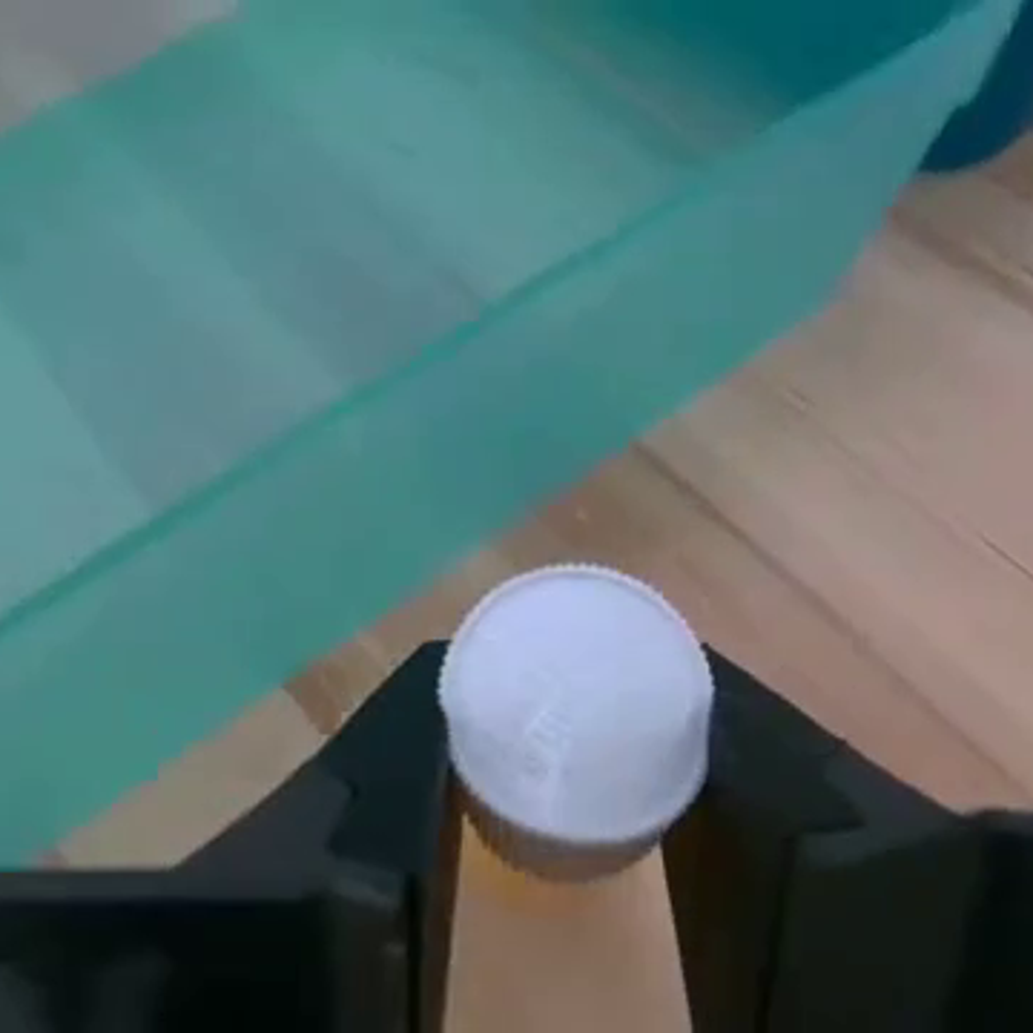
[request] Can you tell how far the white cap is from the camera? Use cm. No need to be exact. Just the number.
[reply] 8
[request] Is the width of the white cap above 4.1 cm?
[reply] Nope.
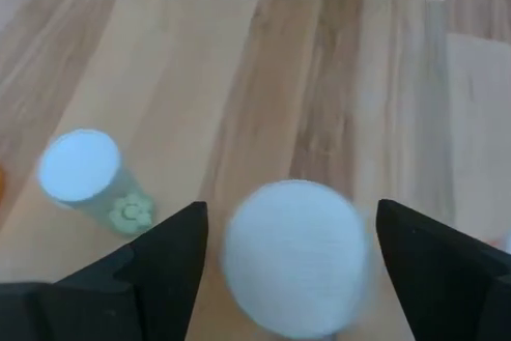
[request] Can you tell how far the round white cap at (x=79, y=164) is from the camera? Use cm. No need to be exact. Just the number.
[reply] 11
[request] Is the width of the round white cap at (x=79, y=164) above 1.1 cm?
[reply] Yep.
